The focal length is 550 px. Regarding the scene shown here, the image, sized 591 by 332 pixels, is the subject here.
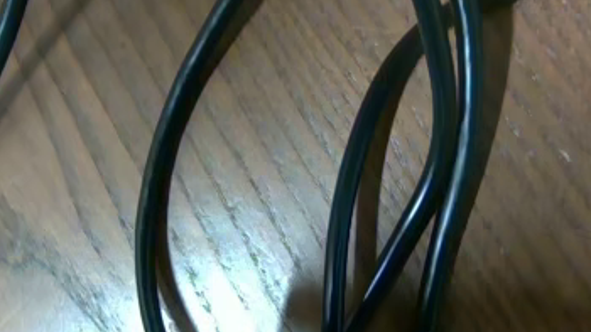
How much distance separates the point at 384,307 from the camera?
11.4 centimetres

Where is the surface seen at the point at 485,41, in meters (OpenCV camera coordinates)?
(0.038, -0.025, 0.112)

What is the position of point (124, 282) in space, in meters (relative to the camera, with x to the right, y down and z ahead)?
(-0.041, 0.028, 0.128)

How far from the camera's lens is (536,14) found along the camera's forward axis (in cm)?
11.0

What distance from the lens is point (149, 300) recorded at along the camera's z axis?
0.12 m

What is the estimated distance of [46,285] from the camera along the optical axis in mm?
133

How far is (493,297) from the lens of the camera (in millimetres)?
109

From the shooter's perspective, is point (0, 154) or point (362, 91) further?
point (0, 154)

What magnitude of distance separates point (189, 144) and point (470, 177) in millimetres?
62

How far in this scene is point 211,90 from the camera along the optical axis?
125 millimetres

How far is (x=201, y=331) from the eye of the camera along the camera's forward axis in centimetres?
12.3

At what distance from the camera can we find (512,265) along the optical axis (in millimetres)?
108

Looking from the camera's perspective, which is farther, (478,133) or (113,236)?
(113,236)

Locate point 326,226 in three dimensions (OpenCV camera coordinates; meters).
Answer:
(0.007, 0.013, 0.117)

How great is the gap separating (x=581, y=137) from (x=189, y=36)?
0.281ft

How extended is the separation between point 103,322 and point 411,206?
7.8 centimetres

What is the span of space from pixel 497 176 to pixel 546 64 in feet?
0.08

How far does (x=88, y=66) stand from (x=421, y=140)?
80mm

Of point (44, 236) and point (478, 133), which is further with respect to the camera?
point (44, 236)

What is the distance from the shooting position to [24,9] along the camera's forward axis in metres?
0.14

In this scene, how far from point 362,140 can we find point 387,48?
0.79 inches
